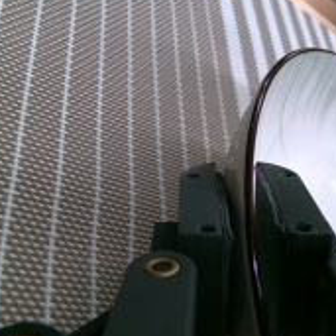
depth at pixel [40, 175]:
5.0 in
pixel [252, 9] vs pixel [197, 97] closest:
pixel [197, 97]
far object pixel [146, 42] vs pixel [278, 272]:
pixel [146, 42]
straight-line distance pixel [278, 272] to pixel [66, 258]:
2.6 in
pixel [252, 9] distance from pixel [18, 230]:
8.8 in
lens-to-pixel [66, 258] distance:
4.7 in
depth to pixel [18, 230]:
4.6 in
